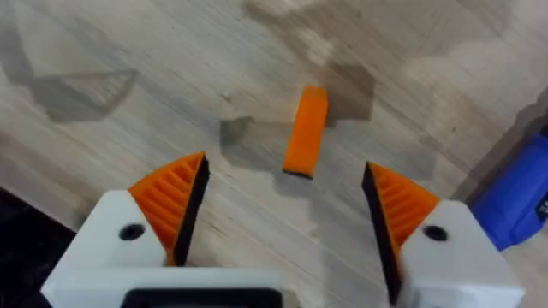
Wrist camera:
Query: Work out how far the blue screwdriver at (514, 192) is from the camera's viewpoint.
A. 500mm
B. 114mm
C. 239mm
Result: C
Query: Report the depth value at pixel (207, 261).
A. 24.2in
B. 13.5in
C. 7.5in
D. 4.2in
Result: B
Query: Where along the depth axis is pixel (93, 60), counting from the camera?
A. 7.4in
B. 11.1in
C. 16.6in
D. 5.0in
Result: B
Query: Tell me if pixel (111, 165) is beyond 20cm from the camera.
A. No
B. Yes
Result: B
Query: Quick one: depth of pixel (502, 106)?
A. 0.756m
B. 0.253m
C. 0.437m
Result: B
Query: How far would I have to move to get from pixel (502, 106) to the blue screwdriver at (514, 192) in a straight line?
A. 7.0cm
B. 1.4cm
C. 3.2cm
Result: A
